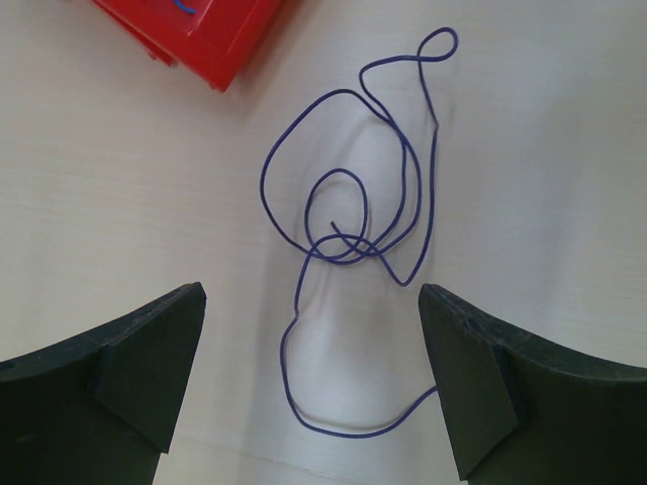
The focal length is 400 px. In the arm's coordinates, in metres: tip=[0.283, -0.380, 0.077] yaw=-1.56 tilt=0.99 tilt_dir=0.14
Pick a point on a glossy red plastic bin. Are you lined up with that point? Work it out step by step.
Glossy red plastic bin: pixel (214, 39)
Spot straight below the gripper: (338, 289)
Error right in the image ≈ -0.049 m
Error up in the image ≈ 0.117 m
Image right, in the arm's axes = (cos(yaw), sin(yaw)) = (cos(-1.56), sin(-1.56)) = (0.011, -1.000)
Image up, in the arm's axes = (-sin(yaw), cos(yaw)) = (1.000, 0.011)
Move = error right × image right + error up × image up = -0.049 × (0.011, -1.000) + 0.117 × (1.000, 0.011) = (0.116, 0.050) m
Goal = tip + move = (0.283, -0.380) + (0.116, 0.050) = (0.399, -0.330) m
Distance to move = √(0.116² + 0.050²) = 0.126 m
Lined up (within 0.02 m)? 0.126 ≥ 0.02, so no
